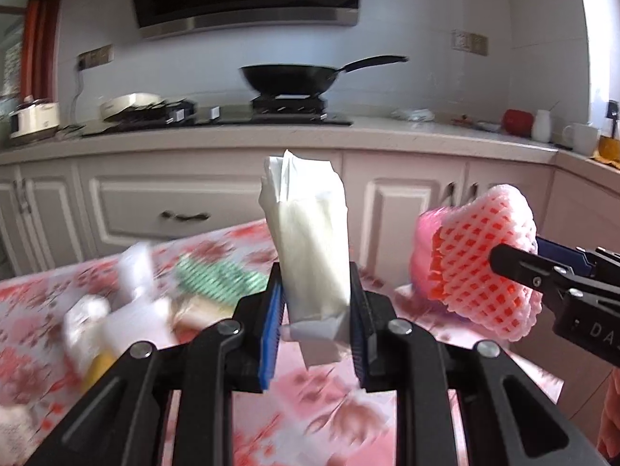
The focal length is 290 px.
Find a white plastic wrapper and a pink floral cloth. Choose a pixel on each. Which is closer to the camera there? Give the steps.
White plastic wrapper: pixel (301, 199), depth: about 11.8 cm
Pink floral cloth: pixel (315, 440), depth: about 19.1 cm
Depths: 11.8 < 19.1
Closer: white plastic wrapper
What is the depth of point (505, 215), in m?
0.151
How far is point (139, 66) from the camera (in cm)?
106.1
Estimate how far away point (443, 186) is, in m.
0.634
